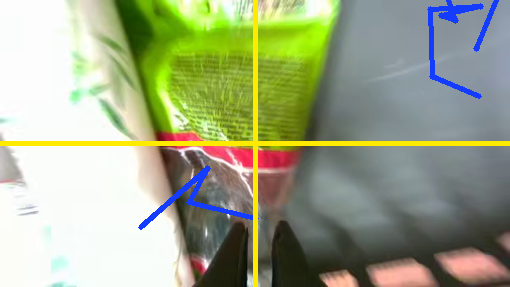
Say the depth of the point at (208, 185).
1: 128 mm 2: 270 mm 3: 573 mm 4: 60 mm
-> 1
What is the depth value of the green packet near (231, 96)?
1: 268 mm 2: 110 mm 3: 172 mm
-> 2
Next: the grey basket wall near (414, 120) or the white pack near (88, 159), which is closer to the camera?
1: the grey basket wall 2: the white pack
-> 2
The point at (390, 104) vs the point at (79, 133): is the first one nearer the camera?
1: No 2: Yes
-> 1
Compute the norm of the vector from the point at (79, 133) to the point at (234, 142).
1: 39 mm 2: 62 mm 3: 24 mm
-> 2
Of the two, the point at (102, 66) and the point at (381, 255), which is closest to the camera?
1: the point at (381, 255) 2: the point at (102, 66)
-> 2
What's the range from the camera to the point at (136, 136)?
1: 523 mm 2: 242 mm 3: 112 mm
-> 3
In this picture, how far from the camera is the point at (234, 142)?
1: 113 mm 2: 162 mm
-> 1
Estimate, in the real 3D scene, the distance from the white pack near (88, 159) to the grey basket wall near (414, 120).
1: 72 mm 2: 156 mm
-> 2
